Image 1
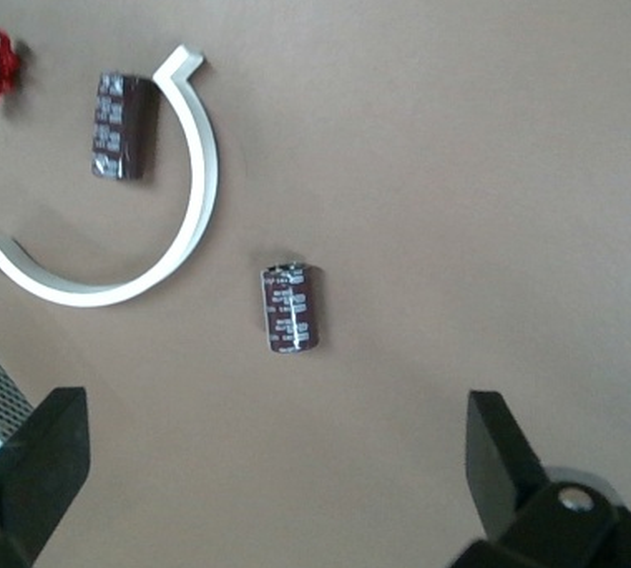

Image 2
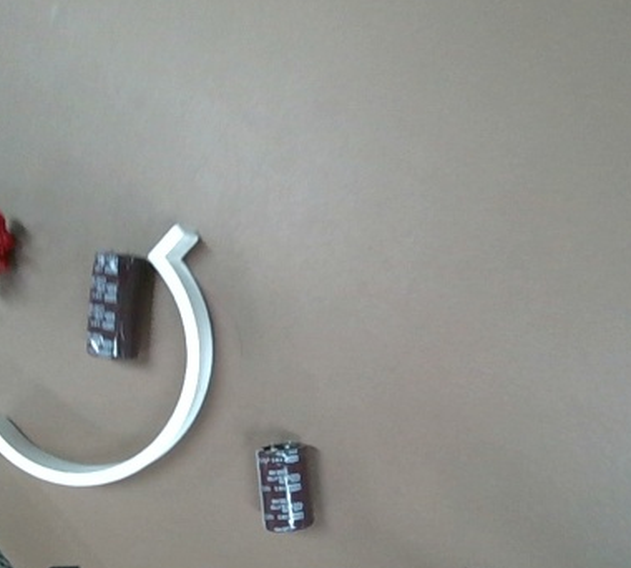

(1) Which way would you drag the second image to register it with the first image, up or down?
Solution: up
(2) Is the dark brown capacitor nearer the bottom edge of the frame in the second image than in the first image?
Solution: yes
